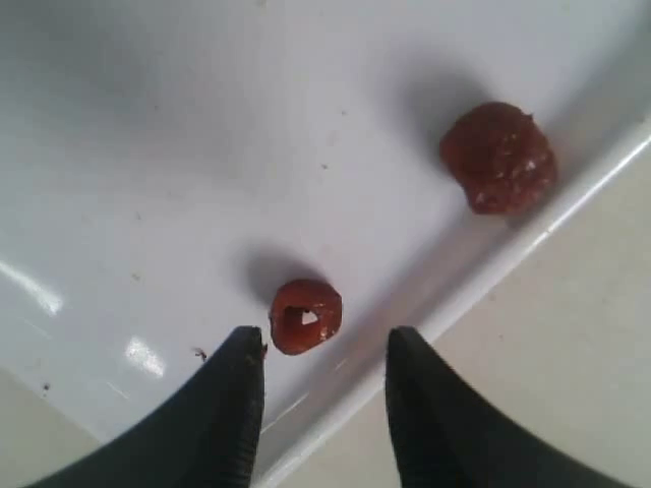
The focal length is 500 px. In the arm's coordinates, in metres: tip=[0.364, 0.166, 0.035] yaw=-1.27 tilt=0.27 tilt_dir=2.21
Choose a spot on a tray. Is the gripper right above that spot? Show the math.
Tray: pixel (206, 153)
Going straight down, the gripper lands at: (355, 267)
Offset right in the picture: about -0.049 m
Offset up in the picture: about 0.033 m
Picture right, in the arm's axes = (cos(yaw), sin(yaw)) = (cos(-1.27), sin(-1.27)) = (0.296, -0.955)
Picture up, in the arm's axes = (-sin(yaw), cos(yaw)) = (0.955, 0.296)
Move = offset right * picture right + offset up * picture up = -0.049 * (0.296, -0.955) + 0.033 * (0.955, 0.296) = (0.017, 0.057) m
New position = tip + move = (0.364, 0.166) + (0.017, 0.057) = (0.381, 0.223) m
Length of the move = sqrt(0.017^2 + 0.057^2) = 0.059 m
Lined up (within 0.02 m)? 0.059 >= 0.02, so no
